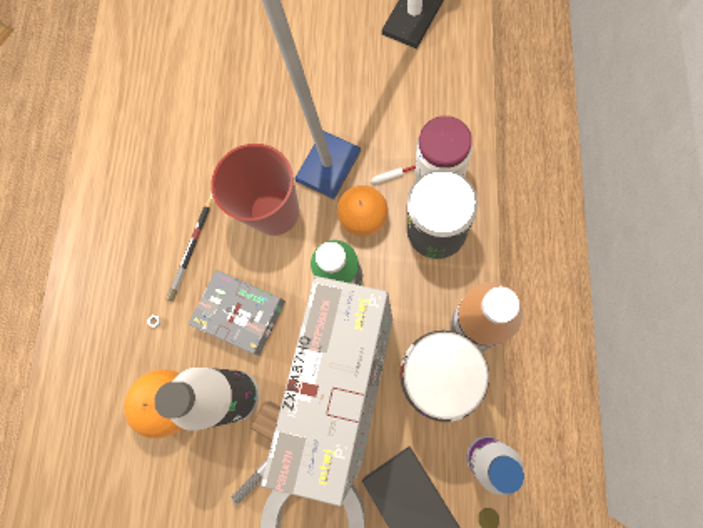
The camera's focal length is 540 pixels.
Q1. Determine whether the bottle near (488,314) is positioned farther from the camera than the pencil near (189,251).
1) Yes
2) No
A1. 2) No

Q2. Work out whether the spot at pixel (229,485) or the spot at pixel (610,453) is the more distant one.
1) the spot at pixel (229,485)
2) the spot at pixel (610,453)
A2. 2) the spot at pixel (610,453)

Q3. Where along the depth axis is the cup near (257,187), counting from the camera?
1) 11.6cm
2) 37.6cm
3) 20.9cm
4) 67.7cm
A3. 4) 67.7cm

